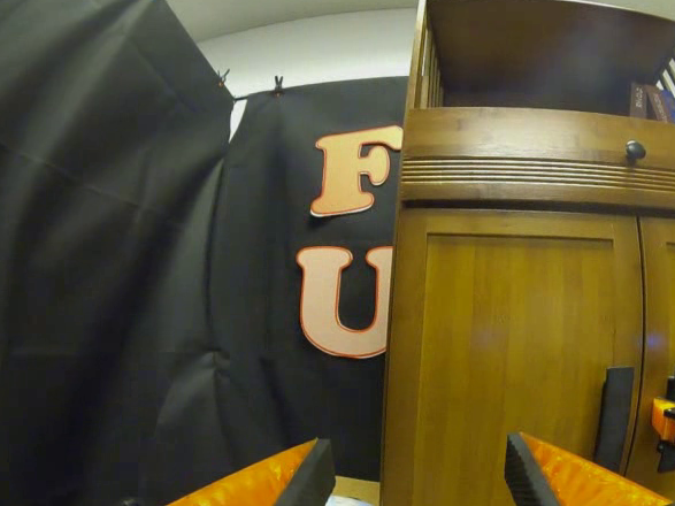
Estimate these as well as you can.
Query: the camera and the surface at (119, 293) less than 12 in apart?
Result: no
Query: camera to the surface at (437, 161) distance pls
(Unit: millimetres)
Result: roughly 413 mm
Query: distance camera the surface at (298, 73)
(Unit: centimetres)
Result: roughly 133.5 cm
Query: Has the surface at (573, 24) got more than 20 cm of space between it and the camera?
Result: yes
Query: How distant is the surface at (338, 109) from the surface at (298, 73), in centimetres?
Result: roughly 39.8 cm
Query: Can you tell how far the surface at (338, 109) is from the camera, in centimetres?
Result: roughly 113.2 cm
